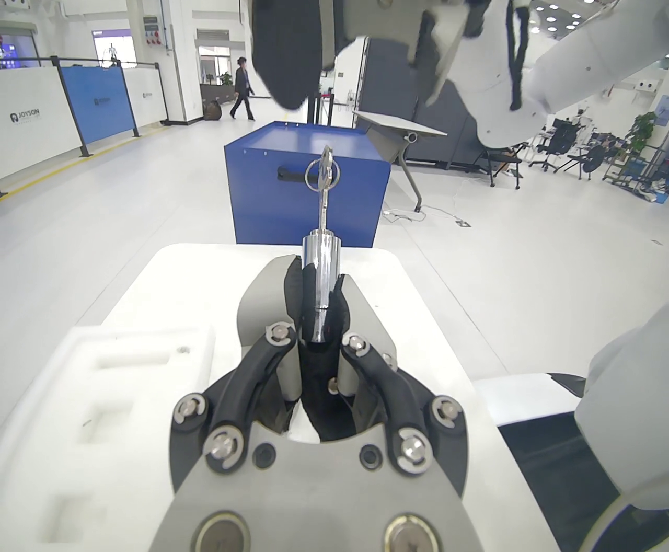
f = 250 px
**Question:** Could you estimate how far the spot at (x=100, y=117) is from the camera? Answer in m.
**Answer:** about 3.381 m

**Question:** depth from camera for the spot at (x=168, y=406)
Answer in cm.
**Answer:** about 28.1 cm

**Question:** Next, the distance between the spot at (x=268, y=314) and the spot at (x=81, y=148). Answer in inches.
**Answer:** about 189.4 in

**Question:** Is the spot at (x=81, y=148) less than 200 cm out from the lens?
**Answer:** no

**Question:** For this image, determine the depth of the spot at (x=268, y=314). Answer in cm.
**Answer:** about 9.8 cm

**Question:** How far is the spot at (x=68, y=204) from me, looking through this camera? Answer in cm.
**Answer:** about 204.8 cm

